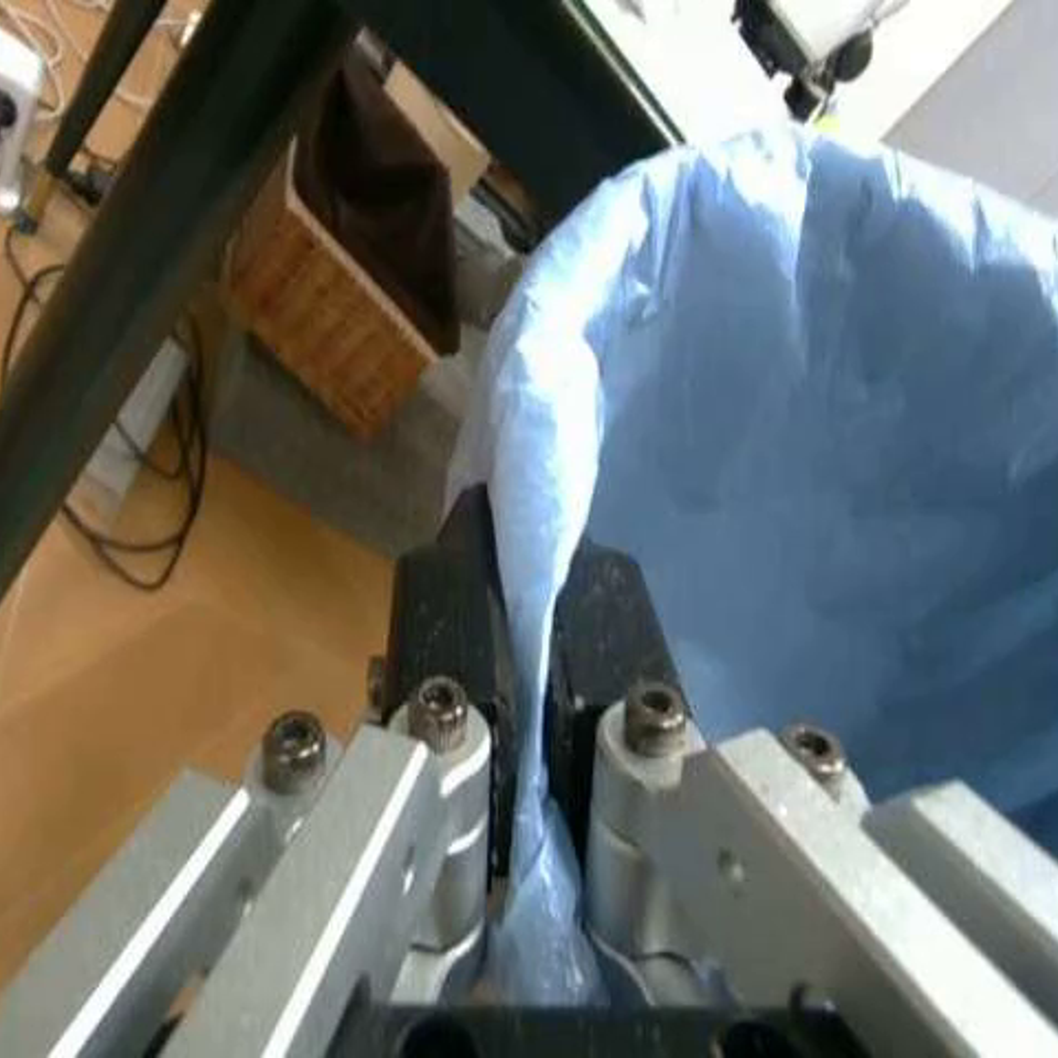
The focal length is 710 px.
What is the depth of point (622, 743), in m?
0.087
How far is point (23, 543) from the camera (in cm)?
36.1
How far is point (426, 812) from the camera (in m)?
0.082
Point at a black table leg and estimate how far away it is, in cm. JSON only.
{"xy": [258, 56], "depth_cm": 24.8}
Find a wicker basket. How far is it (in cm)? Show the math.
Pixel: (303, 296)
Opposite edges: (260, 339), (362, 270)
Size in pixels = sqrt((362 - 260)**2 + (339 - 270)**2) = 123 px
Real size ~ 18.3 cm
Depth = focal length * real size / size in pixels = 710 * 18.3 / 123 = 105.6 cm
